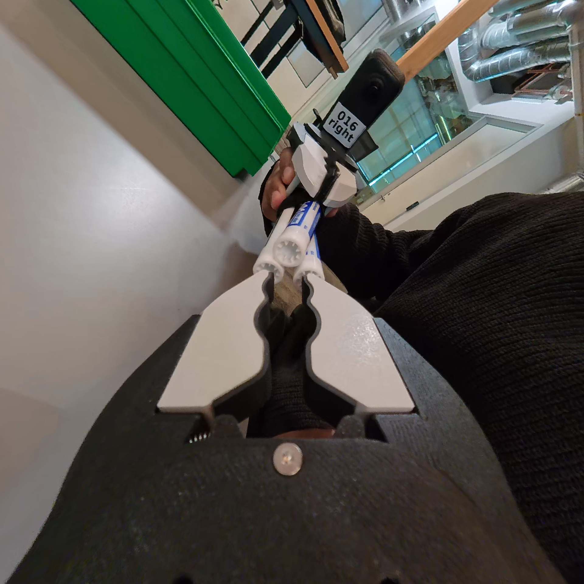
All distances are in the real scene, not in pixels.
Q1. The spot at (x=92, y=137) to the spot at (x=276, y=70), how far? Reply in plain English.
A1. Straight-line distance, the spot at (x=92, y=137) to the spot at (x=276, y=70): 6.32 m.

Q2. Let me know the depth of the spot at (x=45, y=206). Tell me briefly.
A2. The spot at (x=45, y=206) sits 0.15 m from the camera.

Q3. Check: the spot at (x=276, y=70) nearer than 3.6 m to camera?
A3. nope

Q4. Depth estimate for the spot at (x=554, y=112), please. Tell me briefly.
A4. The spot at (x=554, y=112) is at a depth of 2.38 m.

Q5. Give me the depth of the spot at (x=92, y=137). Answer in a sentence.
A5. The camera is separated from the spot at (x=92, y=137) by 0.21 m.

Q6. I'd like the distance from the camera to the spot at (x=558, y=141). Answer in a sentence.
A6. Relative to the camera, the spot at (x=558, y=141) sits at a depth of 2.41 m.

